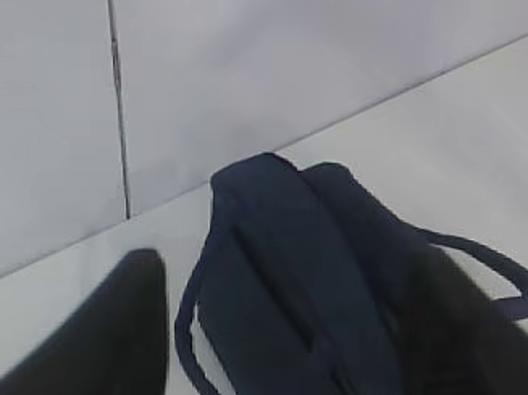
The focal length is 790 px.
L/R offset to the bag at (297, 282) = 1 cm to the right.
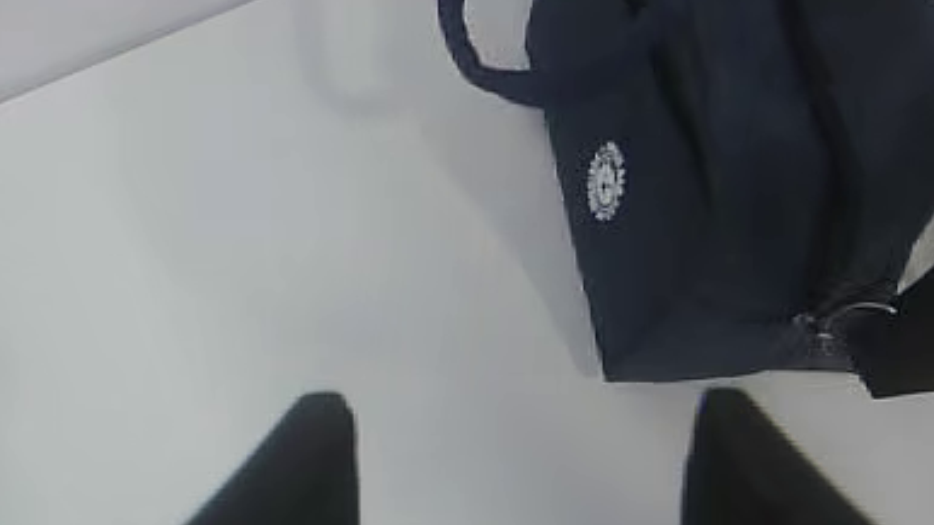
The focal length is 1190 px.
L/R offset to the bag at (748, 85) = 8 cm to the right.
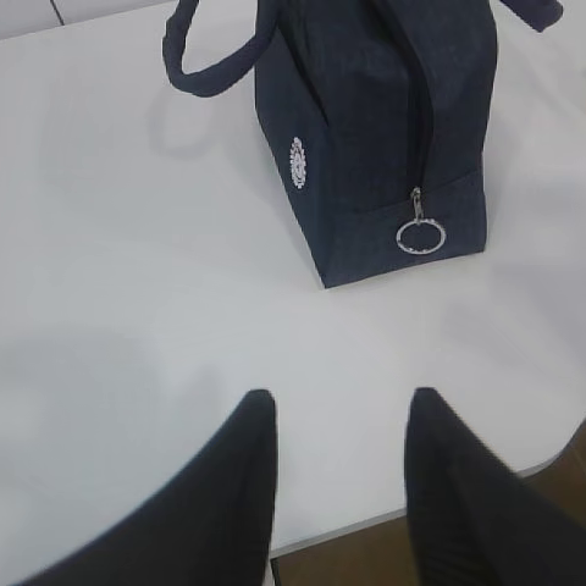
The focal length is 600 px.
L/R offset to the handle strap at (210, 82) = 8 cm to the left.
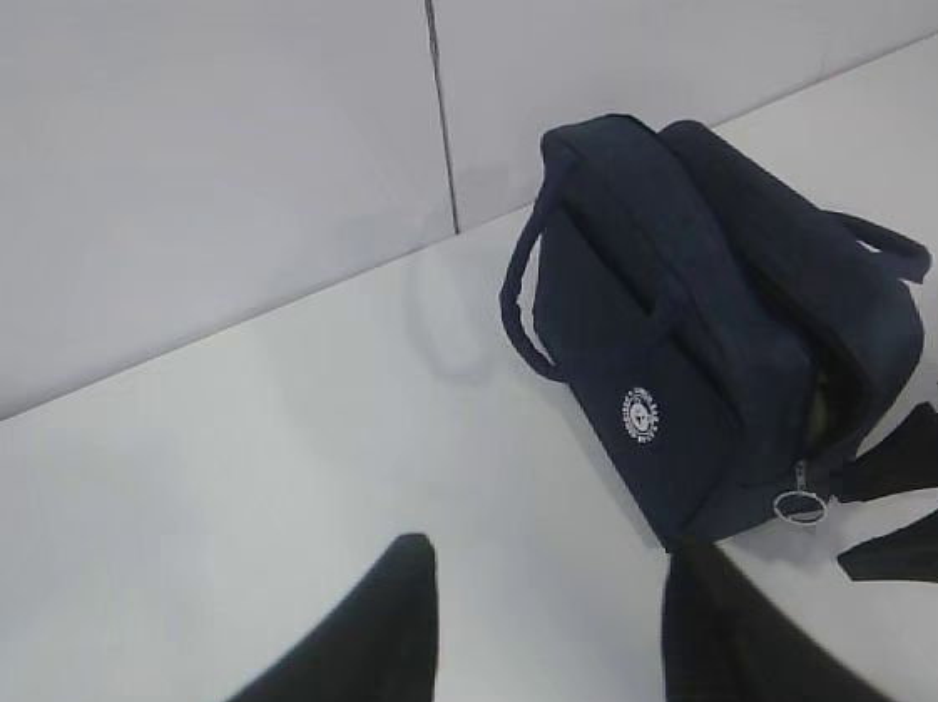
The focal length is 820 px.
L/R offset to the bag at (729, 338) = 9 cm to the right.
